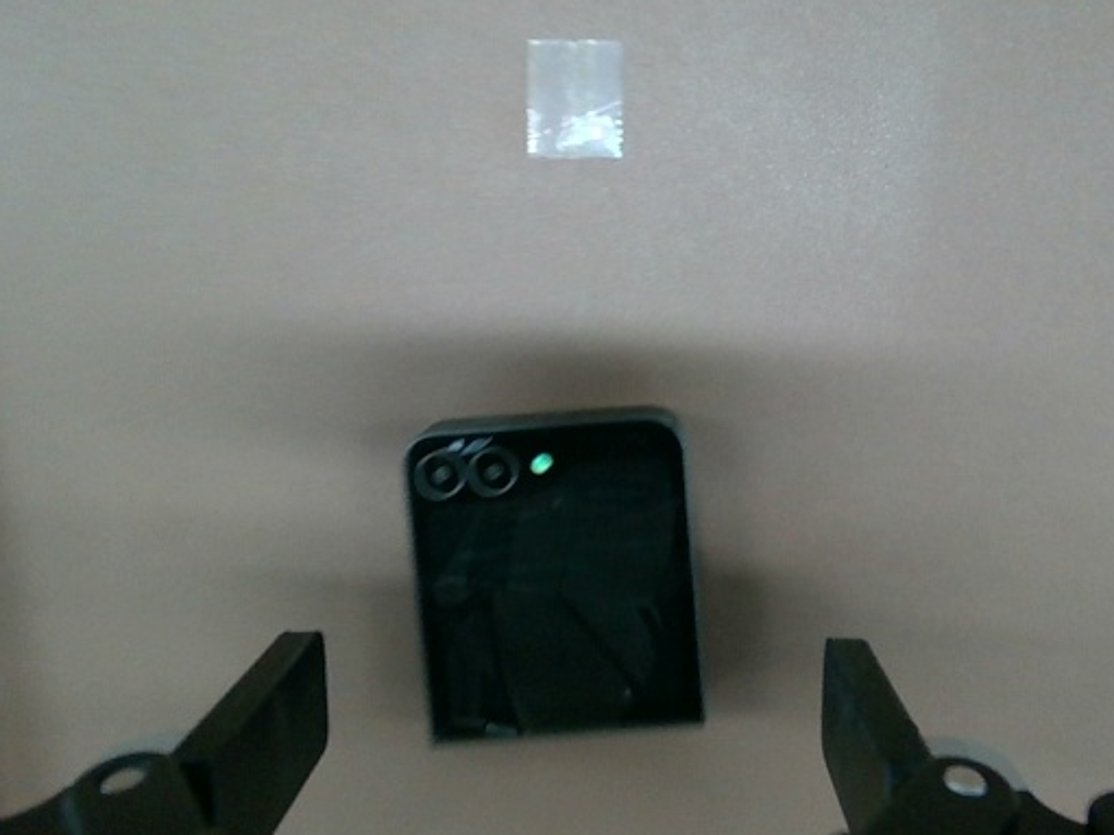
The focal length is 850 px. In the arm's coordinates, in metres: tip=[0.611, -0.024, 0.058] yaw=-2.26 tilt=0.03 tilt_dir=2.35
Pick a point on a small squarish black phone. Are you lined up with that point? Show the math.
Small squarish black phone: at (554, 572)
Going straight down, the gripper lands at: (589, 567)
Offset right in the picture ≈ -0.009 m
Offset up in the picture ≈ -0.001 m
Picture right, in the arm's axes = (cos(yaw), sin(yaw)) = (cos(-2.26), sin(-2.26)) = (-0.636, -0.772)
Picture up, in the arm's axes = (-sin(yaw), cos(yaw)) = (0.772, -0.636)
Move = offset right × picture right + offset up × picture up = -0.009 × (-0.636, -0.772) + (-0.001) × (0.772, -0.636) = (0.005, 0.008) m
New position = tip + move = (0.611, -0.024) + (0.005, 0.008) = (0.616, -0.016) m
Distance to move = √(0.005² + 0.008²) = 0.009 m
Lined up (within 0.02 m)? 0.009 < 0.02, so yes
